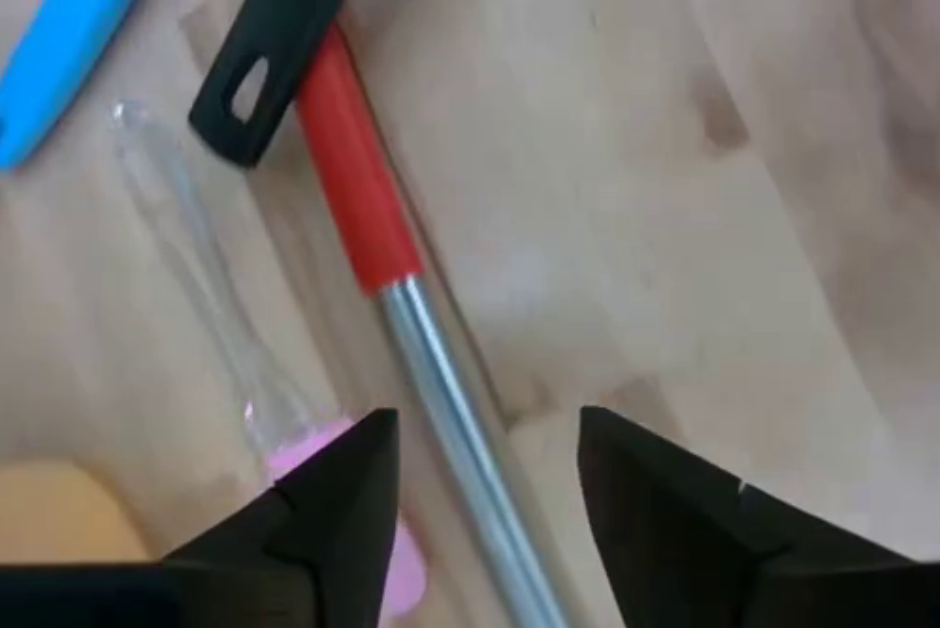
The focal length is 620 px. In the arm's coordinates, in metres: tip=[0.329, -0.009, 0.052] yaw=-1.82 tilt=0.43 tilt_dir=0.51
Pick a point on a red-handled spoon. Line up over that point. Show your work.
Red-handled spoon: at (413, 321)
Spot straight below the gripper: (553, 397)
Gap right in the picture ≈ -0.037 m
Gap up in the picture ≈ 0.020 m
Picture right, in the arm's axes = (cos(yaw), sin(yaw)) = (cos(-1.82), sin(-1.82)) = (-0.247, -0.969)
Picture up, in the arm's axes = (-sin(yaw), cos(yaw)) = (0.969, -0.247)
Move = gap right × picture right + gap up × picture up = -0.037 × (-0.247, -0.969) + 0.020 × (0.969, -0.247) = (0.029, 0.031) m
New position = tip + move = (0.329, -0.009) + (0.029, 0.031) = (0.358, 0.022) m
Distance to move = √(0.029² + 0.031²) = 0.042 m
Lined up before the move (within 0.02 m)? 0.042 ≥ 0.02, so no
